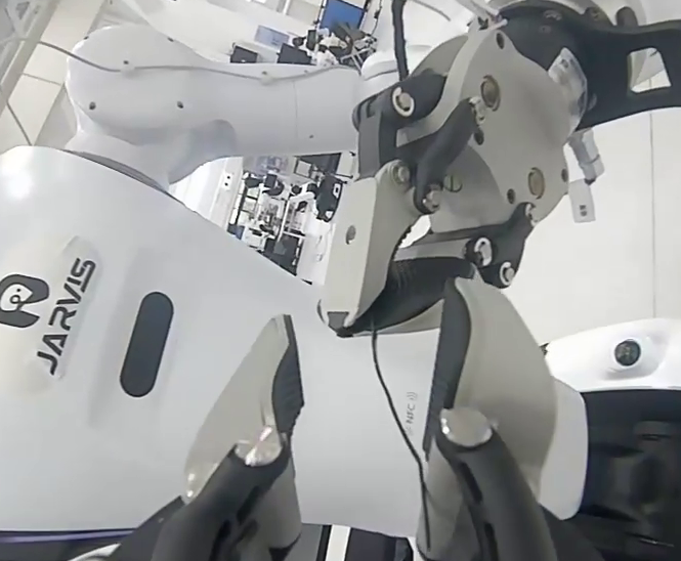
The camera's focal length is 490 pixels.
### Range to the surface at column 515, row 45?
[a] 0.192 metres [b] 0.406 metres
[a]

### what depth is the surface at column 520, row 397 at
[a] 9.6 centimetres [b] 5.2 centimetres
[a]

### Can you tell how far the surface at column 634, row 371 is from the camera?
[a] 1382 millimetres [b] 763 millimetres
[b]

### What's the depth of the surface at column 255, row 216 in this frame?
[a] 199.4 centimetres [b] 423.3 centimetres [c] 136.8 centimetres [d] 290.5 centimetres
[b]

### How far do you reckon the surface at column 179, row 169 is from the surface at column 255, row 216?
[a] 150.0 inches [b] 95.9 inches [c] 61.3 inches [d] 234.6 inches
[a]

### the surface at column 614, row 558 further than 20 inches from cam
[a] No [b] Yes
[b]

